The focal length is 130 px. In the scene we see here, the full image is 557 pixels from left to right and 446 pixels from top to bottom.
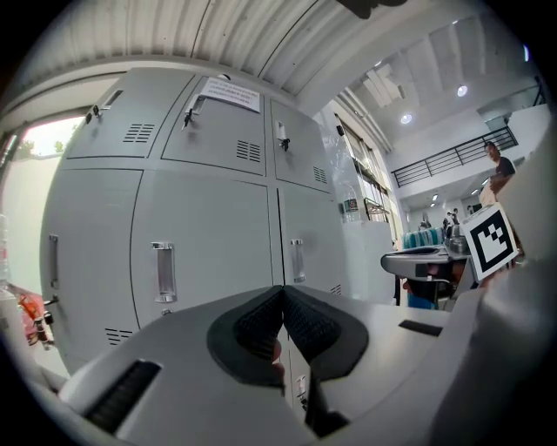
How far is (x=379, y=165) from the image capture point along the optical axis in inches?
173.08

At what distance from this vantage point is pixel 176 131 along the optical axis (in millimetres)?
224

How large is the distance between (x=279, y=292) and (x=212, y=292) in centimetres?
19.2

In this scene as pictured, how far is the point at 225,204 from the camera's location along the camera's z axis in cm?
26.6

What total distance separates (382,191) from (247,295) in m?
5.05

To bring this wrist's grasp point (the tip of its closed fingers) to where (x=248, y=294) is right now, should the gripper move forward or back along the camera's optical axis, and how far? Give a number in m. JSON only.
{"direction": "back", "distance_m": 0.021}

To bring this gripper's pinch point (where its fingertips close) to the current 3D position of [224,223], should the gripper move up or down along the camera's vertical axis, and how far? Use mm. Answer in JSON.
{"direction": "up", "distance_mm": 51}

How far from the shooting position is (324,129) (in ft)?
2.38

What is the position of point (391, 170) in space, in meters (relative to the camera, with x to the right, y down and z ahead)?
(5.041, -2.380, 4.700)

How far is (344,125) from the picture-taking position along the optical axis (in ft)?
11.73

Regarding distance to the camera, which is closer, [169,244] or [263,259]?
[169,244]

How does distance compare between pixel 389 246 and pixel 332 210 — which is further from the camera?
pixel 389 246

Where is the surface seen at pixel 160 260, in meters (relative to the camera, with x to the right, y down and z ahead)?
(-0.210, 0.066, 0.178)

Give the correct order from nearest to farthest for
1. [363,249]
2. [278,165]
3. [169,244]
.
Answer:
[169,244]
[278,165]
[363,249]

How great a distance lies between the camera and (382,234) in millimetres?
591

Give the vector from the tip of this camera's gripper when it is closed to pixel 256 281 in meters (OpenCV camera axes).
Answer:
(-0.060, 0.075, 0.158)

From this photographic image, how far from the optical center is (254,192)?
30.9 centimetres

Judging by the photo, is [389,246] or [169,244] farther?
[389,246]

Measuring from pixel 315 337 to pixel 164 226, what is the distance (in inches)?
10.77

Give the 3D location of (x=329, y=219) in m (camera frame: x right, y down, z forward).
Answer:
(0.173, -0.012, 0.447)

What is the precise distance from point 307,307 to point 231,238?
21.9 centimetres

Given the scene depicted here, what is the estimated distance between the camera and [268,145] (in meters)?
0.36

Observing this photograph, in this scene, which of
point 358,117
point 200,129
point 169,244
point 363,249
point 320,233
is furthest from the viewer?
point 358,117

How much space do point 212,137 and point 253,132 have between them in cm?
12.7

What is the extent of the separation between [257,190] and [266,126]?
0.25 m

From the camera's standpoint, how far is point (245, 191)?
297 mm

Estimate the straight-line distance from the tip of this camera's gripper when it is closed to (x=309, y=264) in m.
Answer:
0.27
